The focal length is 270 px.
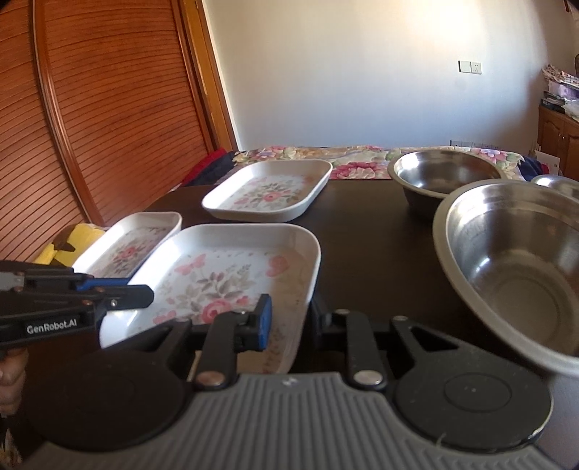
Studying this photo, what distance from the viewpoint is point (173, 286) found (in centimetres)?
18.4

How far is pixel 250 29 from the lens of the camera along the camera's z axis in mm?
1602

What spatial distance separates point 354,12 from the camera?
1.307 metres

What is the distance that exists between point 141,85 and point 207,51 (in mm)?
1328

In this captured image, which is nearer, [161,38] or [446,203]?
[446,203]

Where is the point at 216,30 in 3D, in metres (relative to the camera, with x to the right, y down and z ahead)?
(-0.632, -1.722, 1.670)

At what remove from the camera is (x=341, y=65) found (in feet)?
5.212

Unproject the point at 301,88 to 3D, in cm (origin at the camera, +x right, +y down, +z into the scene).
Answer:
(7.6, -111.9, 179.5)

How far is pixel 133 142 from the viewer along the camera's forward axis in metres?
0.815

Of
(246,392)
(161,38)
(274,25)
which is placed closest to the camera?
(246,392)

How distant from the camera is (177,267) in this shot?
20.1 cm

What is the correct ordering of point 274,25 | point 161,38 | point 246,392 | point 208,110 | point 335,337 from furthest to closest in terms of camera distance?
point 274,25, point 208,110, point 161,38, point 335,337, point 246,392

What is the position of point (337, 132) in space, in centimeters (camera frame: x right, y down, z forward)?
(34.4, -79.5, 191.2)

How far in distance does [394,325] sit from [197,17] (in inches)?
96.24

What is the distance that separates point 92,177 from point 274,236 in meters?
0.823

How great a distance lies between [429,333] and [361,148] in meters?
1.244

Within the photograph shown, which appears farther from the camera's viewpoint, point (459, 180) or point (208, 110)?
point (208, 110)

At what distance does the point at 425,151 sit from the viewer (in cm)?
26.3

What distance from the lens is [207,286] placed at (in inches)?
7.10

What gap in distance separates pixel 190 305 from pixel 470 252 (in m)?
0.198

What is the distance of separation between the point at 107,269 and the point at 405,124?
1943 mm

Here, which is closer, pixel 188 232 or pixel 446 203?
pixel 446 203

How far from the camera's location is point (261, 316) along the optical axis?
0.341ft
